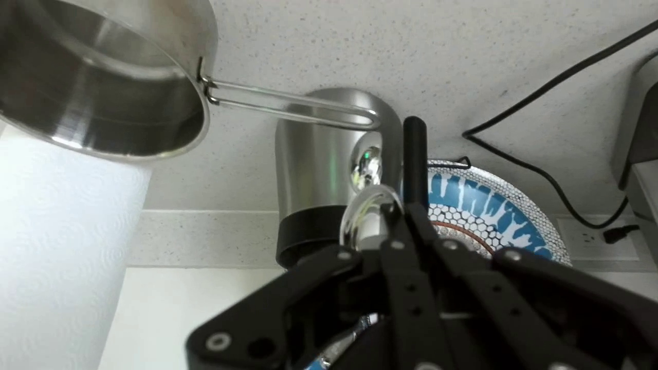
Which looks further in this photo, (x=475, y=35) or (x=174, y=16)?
(x=475, y=35)

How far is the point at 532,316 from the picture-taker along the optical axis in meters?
0.086

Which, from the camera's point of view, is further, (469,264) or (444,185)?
(444,185)

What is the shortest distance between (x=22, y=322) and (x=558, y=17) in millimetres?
493

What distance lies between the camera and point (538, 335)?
0.255ft

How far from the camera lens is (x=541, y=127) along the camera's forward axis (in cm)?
48.0

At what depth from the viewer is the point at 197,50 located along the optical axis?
281 millimetres

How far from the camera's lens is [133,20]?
0.229 meters

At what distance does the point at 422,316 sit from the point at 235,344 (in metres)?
0.042

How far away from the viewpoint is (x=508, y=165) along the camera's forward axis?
1.818 feet

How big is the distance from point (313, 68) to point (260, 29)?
6.7 cm

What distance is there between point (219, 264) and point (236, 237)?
2.09 inches

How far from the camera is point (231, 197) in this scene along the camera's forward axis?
643 mm

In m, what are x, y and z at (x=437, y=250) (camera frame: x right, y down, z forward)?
(0.035, 0.021, 0.125)

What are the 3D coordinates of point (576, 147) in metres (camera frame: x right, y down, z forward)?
(0.337, -0.054, 0.519)

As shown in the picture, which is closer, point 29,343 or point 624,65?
point 29,343

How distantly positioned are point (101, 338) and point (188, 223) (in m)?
0.372

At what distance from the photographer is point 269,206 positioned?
679 millimetres

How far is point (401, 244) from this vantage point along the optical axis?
0.127 meters

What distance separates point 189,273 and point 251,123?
0.326 m

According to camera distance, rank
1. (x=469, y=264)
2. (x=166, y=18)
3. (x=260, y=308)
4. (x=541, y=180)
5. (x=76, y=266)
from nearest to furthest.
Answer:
(x=260, y=308) < (x=469, y=264) < (x=166, y=18) < (x=76, y=266) < (x=541, y=180)

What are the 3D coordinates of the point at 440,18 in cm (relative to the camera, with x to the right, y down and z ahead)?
(9.8, -15.1, 33.9)

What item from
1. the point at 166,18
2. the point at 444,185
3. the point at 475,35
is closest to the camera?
the point at 166,18
